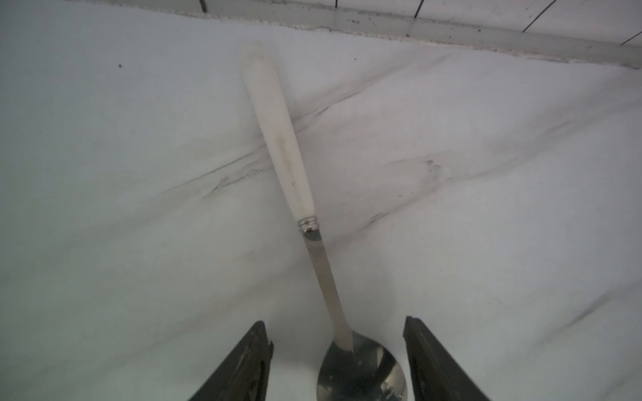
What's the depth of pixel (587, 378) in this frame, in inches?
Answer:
That's 4.2 inches.
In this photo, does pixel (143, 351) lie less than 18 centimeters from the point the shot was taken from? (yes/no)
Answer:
Yes.
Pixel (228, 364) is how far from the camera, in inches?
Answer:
2.8 inches.
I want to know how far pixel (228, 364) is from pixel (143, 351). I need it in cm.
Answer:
Roughly 5.2 centimeters in a straight line.
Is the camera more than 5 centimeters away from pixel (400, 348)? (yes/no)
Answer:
Yes.
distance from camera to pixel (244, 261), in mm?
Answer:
100 millimeters, roughly.
